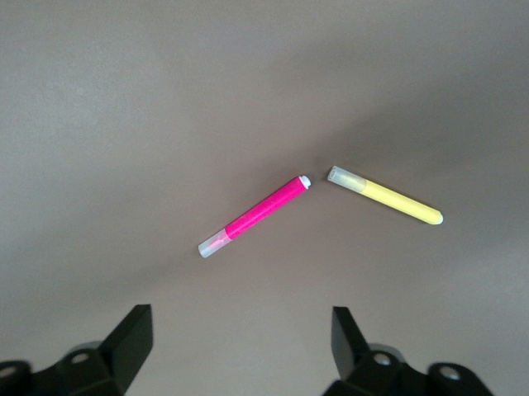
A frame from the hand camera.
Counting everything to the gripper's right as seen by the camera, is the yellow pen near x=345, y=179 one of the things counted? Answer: yes
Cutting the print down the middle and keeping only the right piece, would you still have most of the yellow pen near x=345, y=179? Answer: yes
